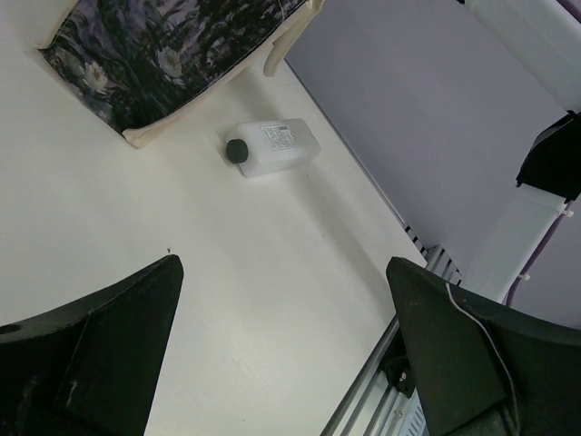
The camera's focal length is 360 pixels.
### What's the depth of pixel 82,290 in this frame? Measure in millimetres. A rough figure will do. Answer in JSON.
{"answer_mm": 341}

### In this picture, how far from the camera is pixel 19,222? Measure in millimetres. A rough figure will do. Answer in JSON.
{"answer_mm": 335}

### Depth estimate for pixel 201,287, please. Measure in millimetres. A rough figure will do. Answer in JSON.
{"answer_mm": 421}

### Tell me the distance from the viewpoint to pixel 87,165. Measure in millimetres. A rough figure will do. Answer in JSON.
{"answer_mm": 401}

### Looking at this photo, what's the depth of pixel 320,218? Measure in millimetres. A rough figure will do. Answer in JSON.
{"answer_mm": 619}

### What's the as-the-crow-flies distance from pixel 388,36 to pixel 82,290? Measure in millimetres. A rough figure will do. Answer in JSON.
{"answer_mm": 727}

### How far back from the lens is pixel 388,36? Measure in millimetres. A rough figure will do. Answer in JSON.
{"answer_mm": 736}

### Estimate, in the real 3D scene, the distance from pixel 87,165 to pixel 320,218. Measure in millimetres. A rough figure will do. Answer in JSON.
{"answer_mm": 362}

